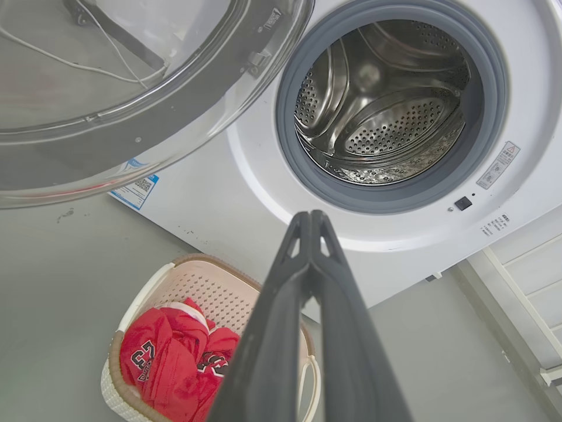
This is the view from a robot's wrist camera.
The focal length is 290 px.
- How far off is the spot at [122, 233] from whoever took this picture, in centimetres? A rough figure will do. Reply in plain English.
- Estimated at 61 centimetres.
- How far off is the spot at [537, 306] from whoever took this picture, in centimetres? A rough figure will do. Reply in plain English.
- Estimated at 146 centimetres.
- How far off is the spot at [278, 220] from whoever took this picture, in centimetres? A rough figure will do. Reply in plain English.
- Estimated at 56 centimetres.
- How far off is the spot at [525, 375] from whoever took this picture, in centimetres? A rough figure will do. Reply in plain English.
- Estimated at 135 centimetres.
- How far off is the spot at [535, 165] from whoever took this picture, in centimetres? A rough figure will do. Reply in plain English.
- Estimated at 39 centimetres.
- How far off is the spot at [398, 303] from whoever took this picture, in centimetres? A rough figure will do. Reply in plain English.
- Estimated at 106 centimetres.
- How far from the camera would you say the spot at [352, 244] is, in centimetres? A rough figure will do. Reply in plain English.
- It's roughly 56 centimetres from the lens.
